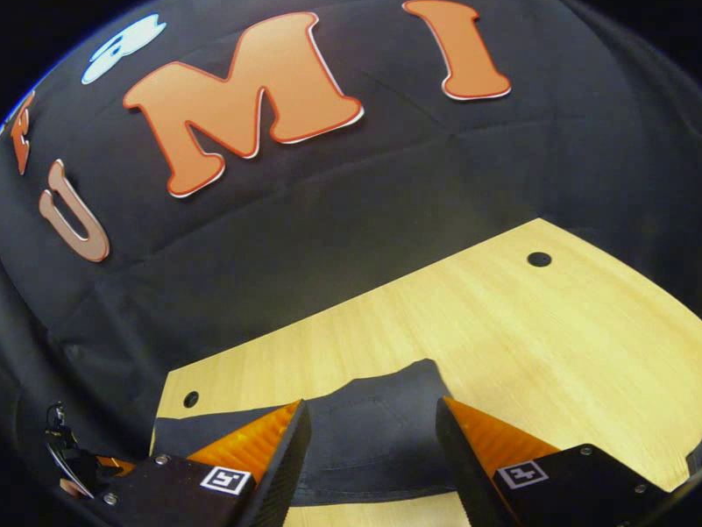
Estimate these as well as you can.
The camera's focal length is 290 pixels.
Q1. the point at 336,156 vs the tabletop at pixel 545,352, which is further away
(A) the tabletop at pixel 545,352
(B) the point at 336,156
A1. B

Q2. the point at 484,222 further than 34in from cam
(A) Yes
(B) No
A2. B

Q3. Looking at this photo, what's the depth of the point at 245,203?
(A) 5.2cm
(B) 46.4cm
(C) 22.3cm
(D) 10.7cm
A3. B

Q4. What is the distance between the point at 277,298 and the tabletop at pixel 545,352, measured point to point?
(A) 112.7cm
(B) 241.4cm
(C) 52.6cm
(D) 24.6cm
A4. C

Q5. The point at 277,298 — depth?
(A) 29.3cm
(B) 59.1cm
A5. B

